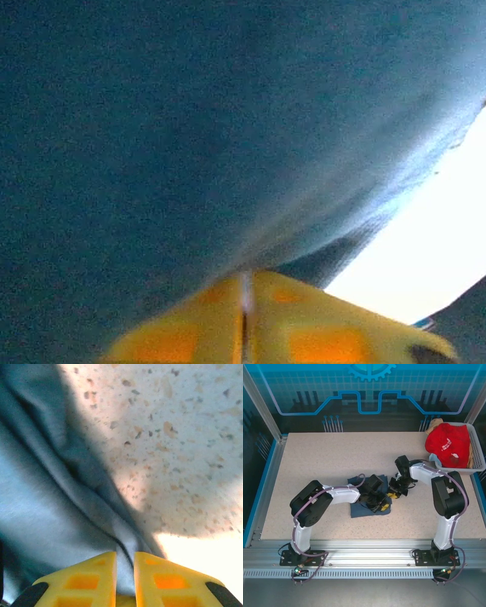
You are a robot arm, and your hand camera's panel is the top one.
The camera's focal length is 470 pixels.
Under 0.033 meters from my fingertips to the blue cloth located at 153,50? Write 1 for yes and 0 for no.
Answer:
0
